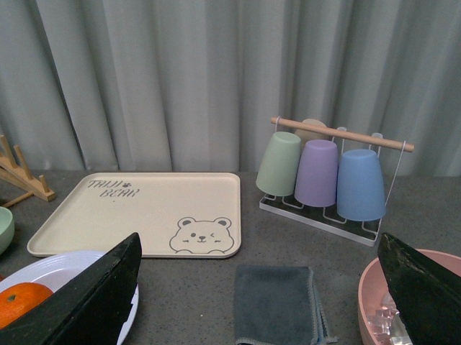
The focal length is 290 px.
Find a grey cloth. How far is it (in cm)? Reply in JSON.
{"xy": [277, 308], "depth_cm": 39.5}
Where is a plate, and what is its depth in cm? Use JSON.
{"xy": [53, 271], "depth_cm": 43.4}
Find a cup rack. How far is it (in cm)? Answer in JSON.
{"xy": [324, 218], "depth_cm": 56.3}
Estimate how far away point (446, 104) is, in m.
0.655
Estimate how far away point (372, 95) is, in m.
0.641
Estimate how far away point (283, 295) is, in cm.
41.3
